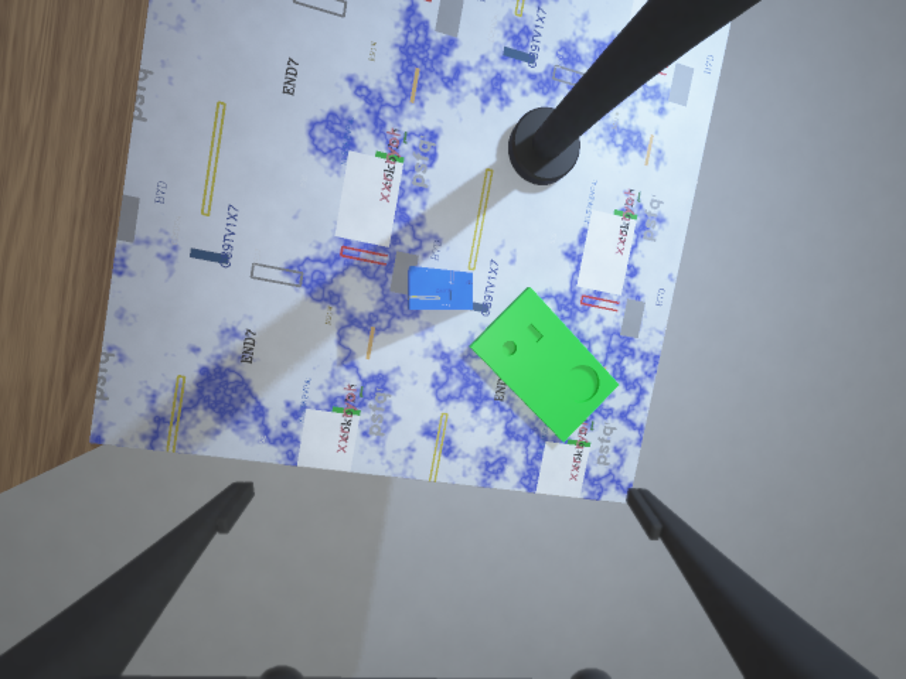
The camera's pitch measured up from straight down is 10 degrees.
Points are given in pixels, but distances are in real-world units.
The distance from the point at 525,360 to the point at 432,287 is 160 mm.
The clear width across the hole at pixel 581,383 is 51 mm.
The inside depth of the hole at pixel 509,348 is 8 mm.
